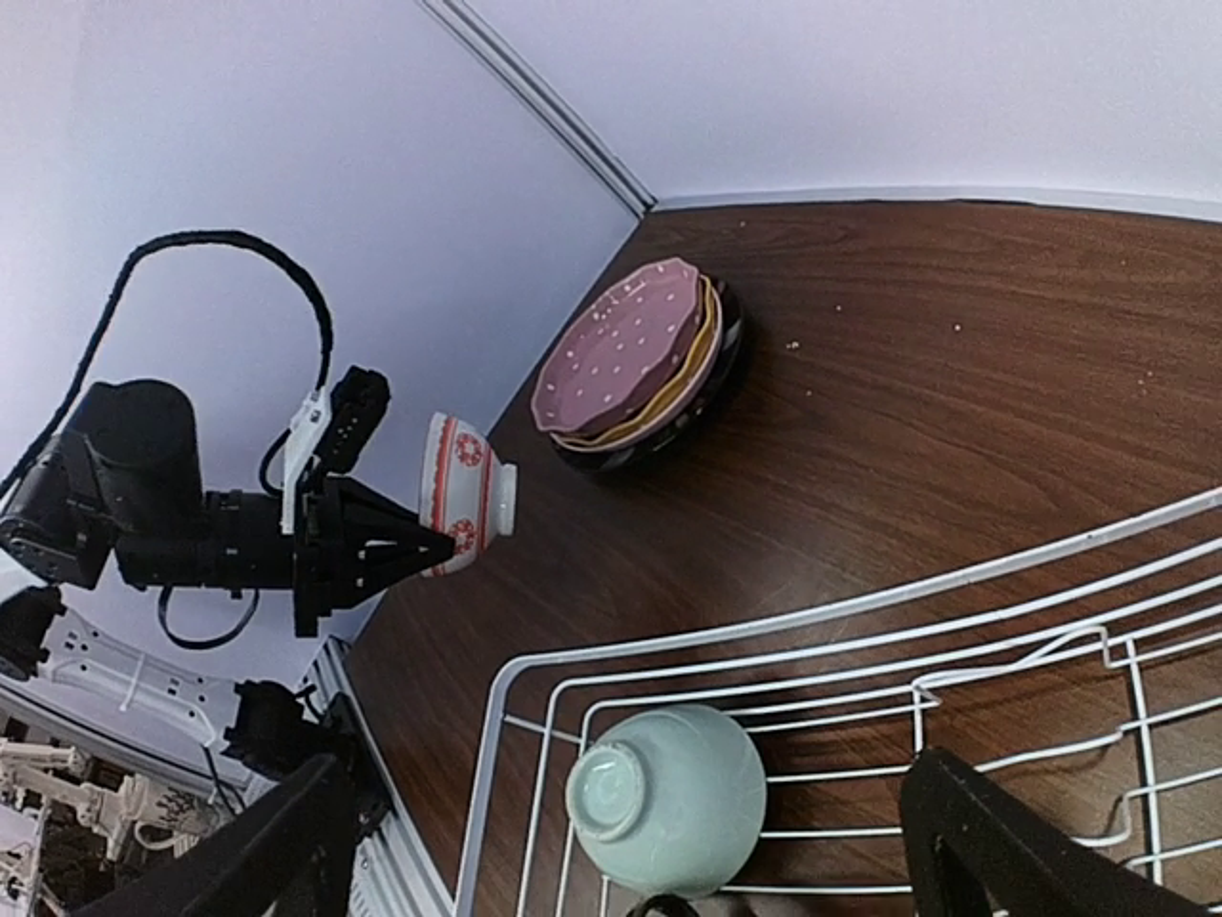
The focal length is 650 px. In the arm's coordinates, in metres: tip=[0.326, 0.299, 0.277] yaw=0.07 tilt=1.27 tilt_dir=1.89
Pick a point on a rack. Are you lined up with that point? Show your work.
Rack: at (1110, 631)
Spot straight below the gripper: (969, 859)
Error right in the picture ≈ 0.100 m
Error up in the picture ≈ 0.084 m
Picture right, in the arm's axes = (cos(yaw), sin(yaw)) = (cos(0.07), sin(0.07)) = (0.998, 0.070)
Picture up, in the arm's axes = (-sin(yaw), cos(yaw)) = (-0.070, 0.998)
Move = error right × picture right + error up × picture up = 0.100 × (0.998, 0.070) + 0.084 × (-0.070, 0.998) = (0.094, 0.091) m
Goal = tip + move = (0.326, 0.299) + (0.094, 0.091) = (0.420, 0.390) m
Length of the move = √(0.094² + 0.091²) = 0.131 m
Lined up (within 0.02 m)? 0.131 ≥ 0.02, so no
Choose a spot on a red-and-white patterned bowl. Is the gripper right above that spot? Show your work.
Red-and-white patterned bowl: at (468, 491)
Spot straight below the gripper: (969, 859)
Error right in the picture ≈ -0.197 m
Error up in the picture ≈ 0.233 m
Picture right, in the arm's axes = (cos(yaw), sin(yaw)) = (cos(0.07), sin(0.07)) = (0.998, 0.070)
Picture up, in the arm's axes = (-sin(yaw), cos(yaw)) = (-0.070, 0.998)
Move = error right × picture right + error up × picture up = -0.197 × (0.998, 0.070) + 0.233 × (-0.070, 0.998) = (-0.213, 0.219) m
Goal = tip + move = (0.326, 0.299) + (-0.213, 0.219) = (0.113, 0.518) m
Length of the move = √((-0.213)² + 0.219²) = 0.305 m
Lined up (within 0.02 m)? 0.305 ≥ 0.02, so no
